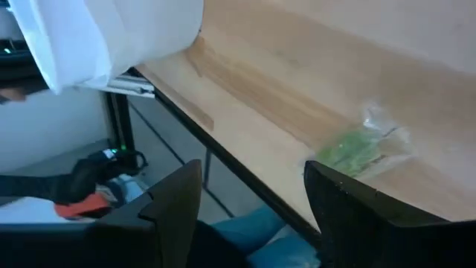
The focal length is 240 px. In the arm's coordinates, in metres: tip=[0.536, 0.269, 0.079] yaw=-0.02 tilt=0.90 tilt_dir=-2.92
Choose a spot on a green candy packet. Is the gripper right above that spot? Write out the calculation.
Green candy packet: pixel (356, 147)
Spot straight below the gripper: (343, 125)
Gap right in the picture ≈ 0.011 m
Gap up in the picture ≈ -0.009 m
Picture right, in the arm's axes = (cos(yaw), sin(yaw)) = (cos(-0.02), sin(-0.02)) = (1.000, -0.020)
Picture up, in the arm's axes = (-sin(yaw), cos(yaw)) = (0.020, 1.000)
Move = gap right * picture right + gap up * picture up = 0.011 * (1.000, -0.020) + (-0.009) * (0.020, 1.000) = (0.011, -0.009) m
Target = tip + move = (0.536, 0.269) + (0.011, -0.009) = (0.547, 0.260) m
Length of the move = sqrt(0.011^2 + (-0.009)^2) = 0.014 m
Lined up (within 0.02 m)? 0.014 < 0.02, so yes
